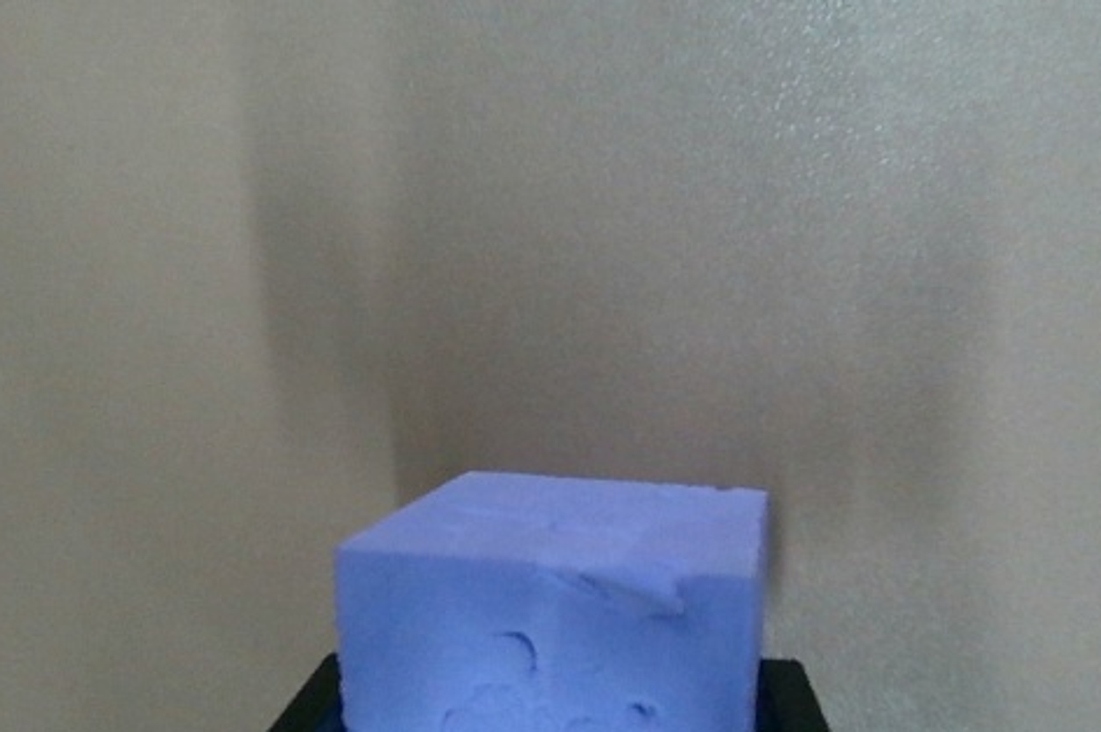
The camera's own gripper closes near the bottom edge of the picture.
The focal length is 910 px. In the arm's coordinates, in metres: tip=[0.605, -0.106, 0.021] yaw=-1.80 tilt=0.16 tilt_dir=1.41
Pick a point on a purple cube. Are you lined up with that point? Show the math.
Purple cube: at (551, 712)
Going straight down, the gripper lands at: (564, 724)
Error right in the picture ≈ 0.006 m
Error up in the picture ≈ 0.018 m
Picture right, in the arm's axes = (cos(yaw), sin(yaw)) = (cos(-1.80), sin(-1.80)) = (-0.227, -0.974)
Picture up, in the arm's axes = (-sin(yaw), cos(yaw)) = (0.974, -0.227)
Move = error right × picture right + error up × picture up = 0.006 × (-0.227, -0.974) + 0.018 × (0.974, -0.227) = (0.016, -0.010) m
New position = tip + move = (0.605, -0.106) + (0.016, -0.010) = (0.621, -0.116) m
Length of the move = √(0.016² + (-0.010)²) = 0.019 m
Lined up (within 0.02 m)? 0.019 < 0.02, so yes
